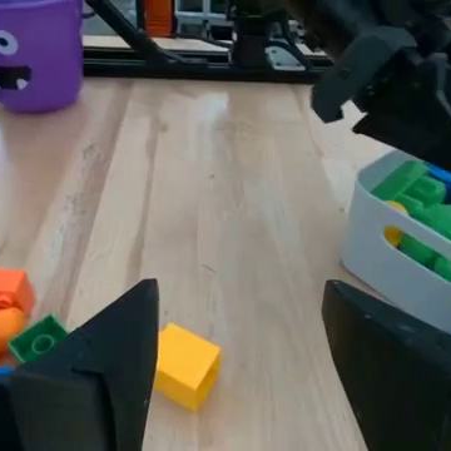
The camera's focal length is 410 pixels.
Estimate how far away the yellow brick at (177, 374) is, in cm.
24.2
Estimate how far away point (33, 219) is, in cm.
36.1
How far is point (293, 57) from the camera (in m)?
0.613
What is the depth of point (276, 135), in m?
0.490
